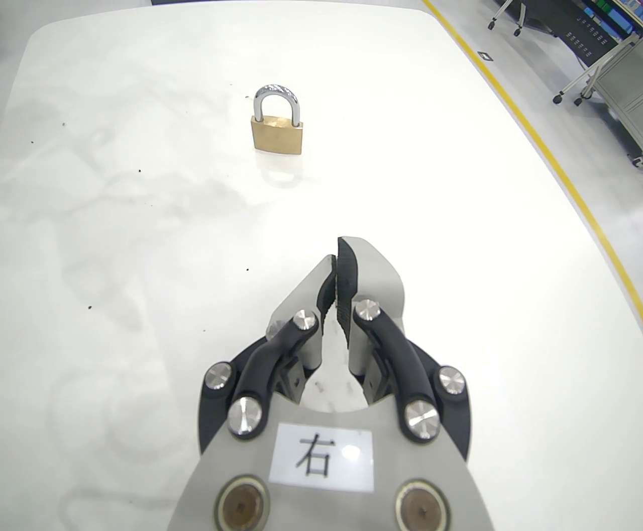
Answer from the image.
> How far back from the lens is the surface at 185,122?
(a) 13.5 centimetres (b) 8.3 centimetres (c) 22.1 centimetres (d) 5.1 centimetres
c
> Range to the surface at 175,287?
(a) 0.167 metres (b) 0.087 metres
a
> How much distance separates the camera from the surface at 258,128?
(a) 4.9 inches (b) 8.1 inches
b
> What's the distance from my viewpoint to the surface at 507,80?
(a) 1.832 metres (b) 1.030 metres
a
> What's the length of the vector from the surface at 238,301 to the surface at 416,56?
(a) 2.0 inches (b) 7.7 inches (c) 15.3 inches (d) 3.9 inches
c
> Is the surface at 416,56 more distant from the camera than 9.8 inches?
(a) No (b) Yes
b
